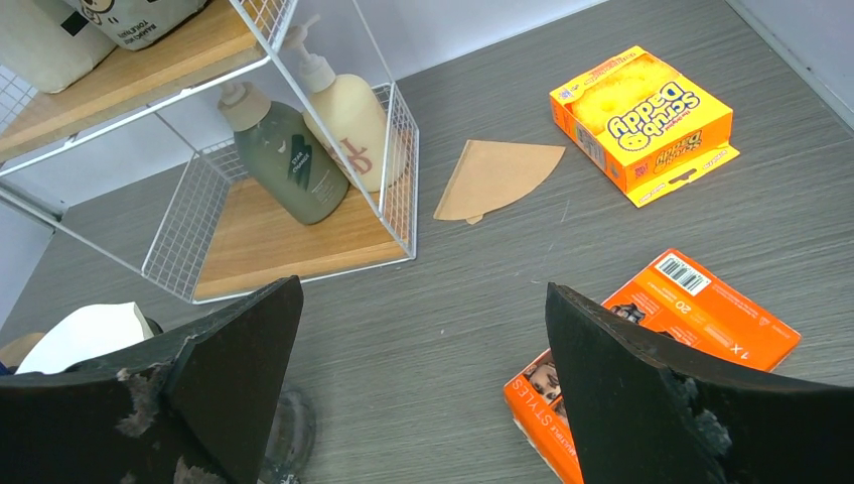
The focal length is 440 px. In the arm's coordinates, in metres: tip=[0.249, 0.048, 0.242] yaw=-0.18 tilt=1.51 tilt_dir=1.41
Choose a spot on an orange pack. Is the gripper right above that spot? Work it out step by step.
Orange pack: at (674, 299)
Going straight down, the gripper lands at: (537, 428)
Gap right in the picture ≈ 0.113 m
Gap up in the picture ≈ 0.079 m
Picture right, in the arm's axes = (cos(yaw), sin(yaw)) = (cos(-0.18), sin(-0.18)) = (0.984, -0.179)
Picture up, in the arm's axes = (-sin(yaw), cos(yaw)) = (0.179, 0.984)
Move = gap right × picture right + gap up × picture up = 0.113 × (0.984, -0.179) + 0.079 × (0.179, 0.984) = (0.125, 0.058) m
Target = tip + move = (0.249, 0.048) + (0.125, 0.058) = (0.374, 0.106) m
Length of the move = √(0.125² + 0.058²) = 0.138 m
Lined up (within 0.02 m)? 0.138 ≥ 0.02, so no
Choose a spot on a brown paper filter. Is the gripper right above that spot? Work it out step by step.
Brown paper filter: at (503, 168)
Going straight down, the gripper lands at: (537, 428)
Gap right in the picture ≈ -0.002 m
Gap up in the picture ≈ 0.274 m
Picture right, in the arm's axes = (cos(yaw), sin(yaw)) = (cos(-0.18), sin(-0.18)) = (0.984, -0.179)
Picture up, in the arm's axes = (-sin(yaw), cos(yaw)) = (0.179, 0.984)
Move = gap right × picture right + gap up × picture up = -0.002 × (0.984, -0.179) + 0.274 × (0.179, 0.984) = (0.047, 0.270) m
Target = tip + move = (0.249, 0.048) + (0.047, 0.270) = (0.296, 0.318) m
Length of the move = √(0.047² + 0.270²) = 0.274 m
Lined up (within 0.02 m)? 0.274 ≥ 0.02, so no
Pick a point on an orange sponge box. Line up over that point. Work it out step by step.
Orange sponge box: at (642, 118)
Going straight down, the gripper lands at: (537, 428)
Gap right in the picture ≈ 0.136 m
Gap up in the picture ≈ 0.250 m
Picture right, in the arm's axes = (cos(yaw), sin(yaw)) = (cos(-0.18), sin(-0.18)) = (0.984, -0.179)
Picture up, in the arm's axes = (-sin(yaw), cos(yaw)) = (0.179, 0.984)
Move = gap right × picture right + gap up × picture up = 0.136 × (0.984, -0.179) + 0.250 × (0.179, 0.984) = (0.179, 0.222) m
Target = tip + move = (0.249, 0.048) + (0.179, 0.222) = (0.428, 0.270) m
Length of the move = √(0.179² + 0.222²) = 0.285 m
Lined up before moving (within 0.02 m)? 0.285 ≥ 0.02, so no
